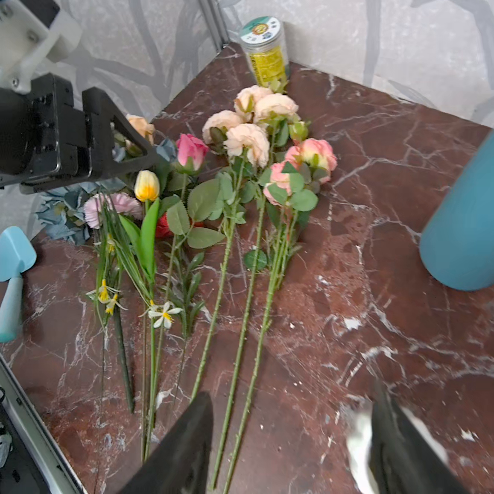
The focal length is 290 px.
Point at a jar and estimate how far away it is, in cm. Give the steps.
Pixel: (261, 33)
Opposite edges: (245, 54), (286, 47)
Span in the image = sqrt((286 - 245)^2 + (54 - 47)^2) = 42 px
Physical span ≈ 7.8 cm
Depth = focal length * physical span / span in the image = 290 * 7.8 / 42 = 53.9 cm
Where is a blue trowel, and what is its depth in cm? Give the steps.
Pixel: (16, 251)
Opposite edges: (8, 341), (19, 228)
Span in the image = sqrt((19 - 8)^2 + (341 - 228)^2) = 114 px
Physical span ≈ 19.1 cm
Depth = focal length * physical span / span in the image = 290 * 19.1 / 114 = 48.6 cm
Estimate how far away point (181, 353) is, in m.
0.393
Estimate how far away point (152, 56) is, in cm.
62.1
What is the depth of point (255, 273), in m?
0.414
